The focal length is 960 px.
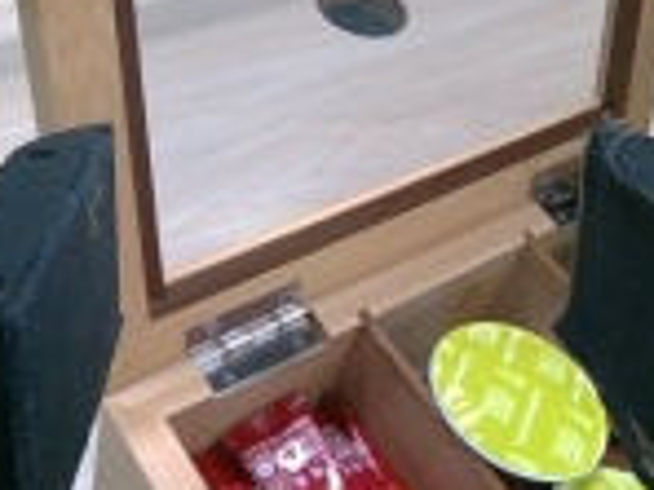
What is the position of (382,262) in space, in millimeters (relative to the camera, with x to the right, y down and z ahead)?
(16, 5, 297)

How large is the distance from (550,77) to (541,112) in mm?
13

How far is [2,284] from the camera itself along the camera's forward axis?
0.244 feet

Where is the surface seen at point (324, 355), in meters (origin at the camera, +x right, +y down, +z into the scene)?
(-0.001, 0.032, 0.285)

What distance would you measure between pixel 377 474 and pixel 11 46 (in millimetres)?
264

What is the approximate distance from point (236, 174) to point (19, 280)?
0.594 ft

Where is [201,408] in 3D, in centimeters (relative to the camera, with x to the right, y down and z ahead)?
(-3.4, 4.3, 26.1)

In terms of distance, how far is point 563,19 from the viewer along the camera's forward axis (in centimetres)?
31.7

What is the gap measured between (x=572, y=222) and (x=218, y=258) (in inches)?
5.24

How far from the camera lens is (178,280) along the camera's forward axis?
256 mm

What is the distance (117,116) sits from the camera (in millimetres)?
215

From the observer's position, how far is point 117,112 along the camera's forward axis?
0.214m

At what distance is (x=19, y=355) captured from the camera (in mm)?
73

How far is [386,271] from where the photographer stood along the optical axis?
29.8 centimetres

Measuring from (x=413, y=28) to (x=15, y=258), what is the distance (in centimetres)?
21.3

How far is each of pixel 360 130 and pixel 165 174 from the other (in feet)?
0.210

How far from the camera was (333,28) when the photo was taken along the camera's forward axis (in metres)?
0.255

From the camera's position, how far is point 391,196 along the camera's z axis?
0.294 meters
